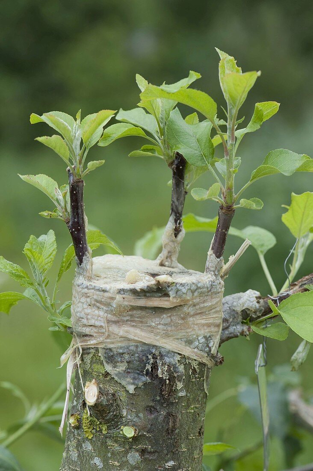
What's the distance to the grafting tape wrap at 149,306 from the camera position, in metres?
~0.527 metres

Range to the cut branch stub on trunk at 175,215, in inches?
~24.1 inches

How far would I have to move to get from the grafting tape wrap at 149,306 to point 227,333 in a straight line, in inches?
~3.7 inches

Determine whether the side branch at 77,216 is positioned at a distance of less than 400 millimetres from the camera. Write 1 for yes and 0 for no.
0

